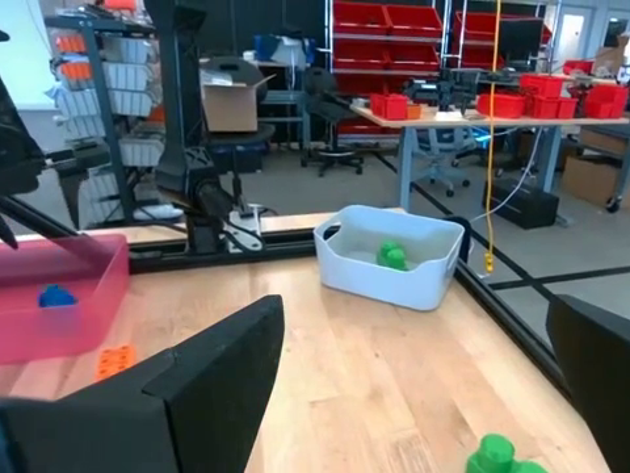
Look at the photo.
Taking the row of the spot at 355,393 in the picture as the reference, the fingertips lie above it.
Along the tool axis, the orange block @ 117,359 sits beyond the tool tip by 0.261 metres.
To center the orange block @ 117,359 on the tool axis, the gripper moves 0.273 metres left and 0.210 metres down.
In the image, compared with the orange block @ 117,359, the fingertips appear higher.
